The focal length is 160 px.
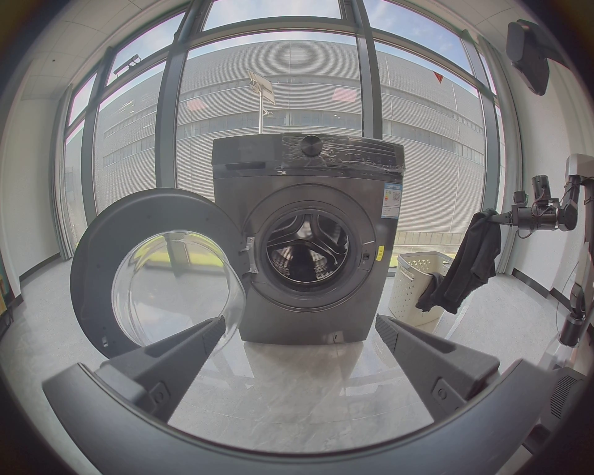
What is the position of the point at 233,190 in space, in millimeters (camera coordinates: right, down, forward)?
(-187, -139, 448)

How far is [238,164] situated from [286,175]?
14.2cm

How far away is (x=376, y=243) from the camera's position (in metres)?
0.499

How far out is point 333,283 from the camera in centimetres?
55.6

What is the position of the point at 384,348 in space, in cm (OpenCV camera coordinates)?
(41.6, 53.1, 61.0)

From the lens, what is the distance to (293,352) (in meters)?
0.631

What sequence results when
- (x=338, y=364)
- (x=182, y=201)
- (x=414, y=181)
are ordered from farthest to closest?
1. (x=414, y=181)
2. (x=338, y=364)
3. (x=182, y=201)

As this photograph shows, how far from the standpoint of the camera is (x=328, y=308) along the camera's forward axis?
57.9 centimetres

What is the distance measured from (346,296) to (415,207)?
1047 millimetres

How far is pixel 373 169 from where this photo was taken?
41.9 cm

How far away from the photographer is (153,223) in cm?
24.0

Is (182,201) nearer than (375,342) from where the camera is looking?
Yes

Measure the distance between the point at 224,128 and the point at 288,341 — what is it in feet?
4.457

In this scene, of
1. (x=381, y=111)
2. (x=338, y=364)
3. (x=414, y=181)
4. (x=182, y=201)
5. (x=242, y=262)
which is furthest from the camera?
(x=414, y=181)

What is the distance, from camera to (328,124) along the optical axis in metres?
0.932

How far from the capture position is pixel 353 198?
1.491ft

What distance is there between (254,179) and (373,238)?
0.416 meters

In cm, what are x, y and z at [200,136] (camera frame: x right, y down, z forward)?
(-71.1, -74.8, 95.3)

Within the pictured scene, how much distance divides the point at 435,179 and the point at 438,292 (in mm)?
999

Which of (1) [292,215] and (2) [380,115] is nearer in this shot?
(1) [292,215]

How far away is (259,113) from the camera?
2.994ft

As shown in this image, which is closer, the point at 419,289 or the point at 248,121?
the point at 419,289

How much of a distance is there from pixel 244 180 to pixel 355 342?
837 millimetres
